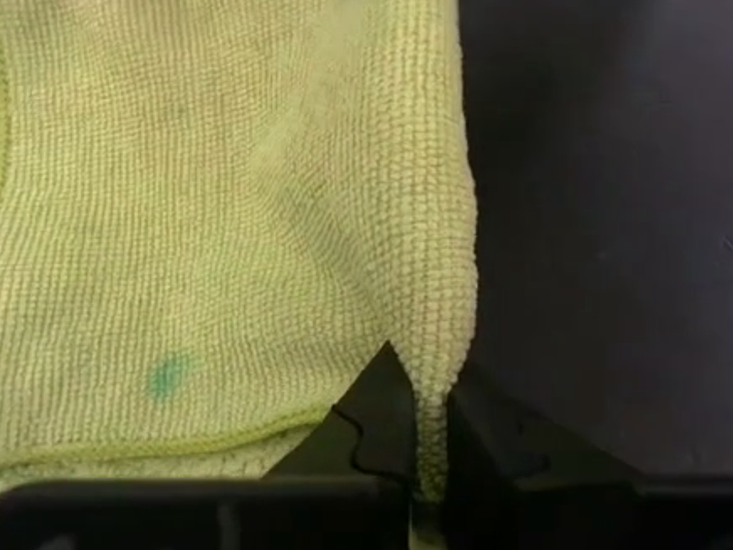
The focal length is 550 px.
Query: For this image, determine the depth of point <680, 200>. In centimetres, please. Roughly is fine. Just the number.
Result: 18
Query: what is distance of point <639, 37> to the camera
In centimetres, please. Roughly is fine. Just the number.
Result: 20
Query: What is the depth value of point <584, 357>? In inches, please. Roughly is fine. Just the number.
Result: 6
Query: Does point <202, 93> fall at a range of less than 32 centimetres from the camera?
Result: Yes
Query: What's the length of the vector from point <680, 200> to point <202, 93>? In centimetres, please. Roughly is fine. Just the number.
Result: 16
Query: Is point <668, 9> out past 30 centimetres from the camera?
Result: No
